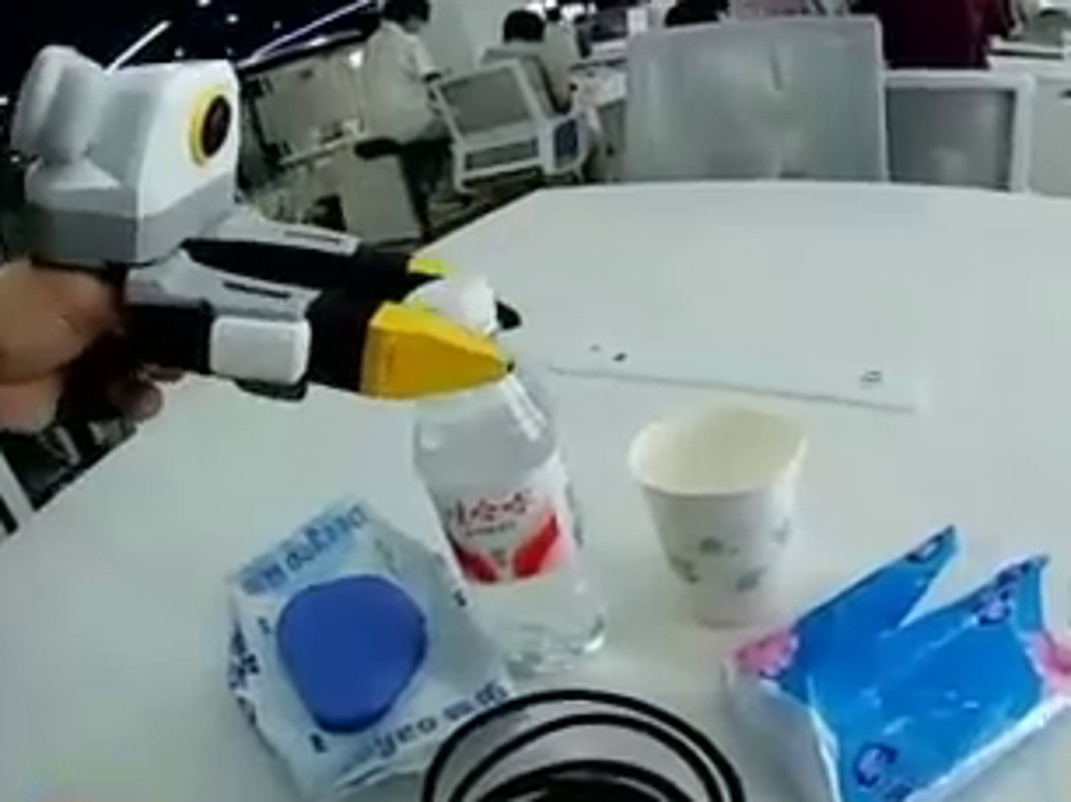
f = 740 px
[request] From the point of view of a person staring straight into this camera, is the paper cup toward their right or left?
(A) right
(B) left
[reply] B
[request] To widen the gap between the blue packet seen at (880, 702) and the paper cup by nudging only the paper cup, which side of the paper cup do you touch, right or left, in the camera's view?
(A) right
(B) left
[reply] A
[request] Using top-left origin pixel coordinates, which of the paper cup or the blue packet seen at (880, 702) has the minimum vertical coordinate?
(A) the blue packet
(B) the paper cup
[reply] B
